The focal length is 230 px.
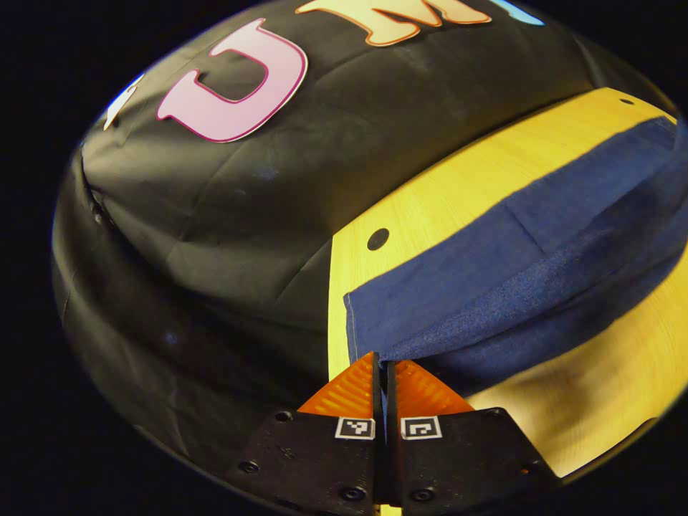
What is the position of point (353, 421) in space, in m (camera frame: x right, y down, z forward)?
(0.000, 0.063, 0.060)

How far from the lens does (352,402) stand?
0.079 metres

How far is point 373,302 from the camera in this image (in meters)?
0.358

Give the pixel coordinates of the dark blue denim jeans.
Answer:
(532, 265)

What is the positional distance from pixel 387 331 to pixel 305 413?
25.6 centimetres

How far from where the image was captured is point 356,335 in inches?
13.52

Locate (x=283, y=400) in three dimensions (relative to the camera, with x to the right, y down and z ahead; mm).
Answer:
(-175, 399, 463)

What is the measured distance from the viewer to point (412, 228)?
408mm

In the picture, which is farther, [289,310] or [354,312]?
[289,310]

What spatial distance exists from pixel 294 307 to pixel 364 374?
2.200 feet

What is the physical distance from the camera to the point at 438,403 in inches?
2.74

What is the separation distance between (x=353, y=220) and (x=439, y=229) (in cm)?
26.2

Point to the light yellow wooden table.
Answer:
(432, 201)

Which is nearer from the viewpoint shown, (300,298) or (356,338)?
(356,338)

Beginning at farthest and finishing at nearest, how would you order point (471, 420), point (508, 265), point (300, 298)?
point (300, 298), point (508, 265), point (471, 420)

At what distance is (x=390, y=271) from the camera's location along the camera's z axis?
1.207ft

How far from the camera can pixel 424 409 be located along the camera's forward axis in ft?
0.220

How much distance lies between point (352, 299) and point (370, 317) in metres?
0.067

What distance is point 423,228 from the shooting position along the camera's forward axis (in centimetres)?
38.6
